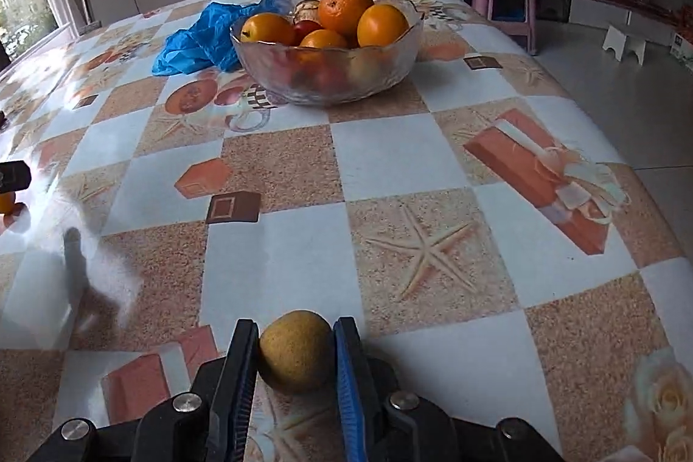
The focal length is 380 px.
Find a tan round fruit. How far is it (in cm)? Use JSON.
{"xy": [297, 350], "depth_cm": 10.7}
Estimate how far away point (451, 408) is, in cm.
10.7
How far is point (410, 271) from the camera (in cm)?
14.2
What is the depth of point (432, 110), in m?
0.206
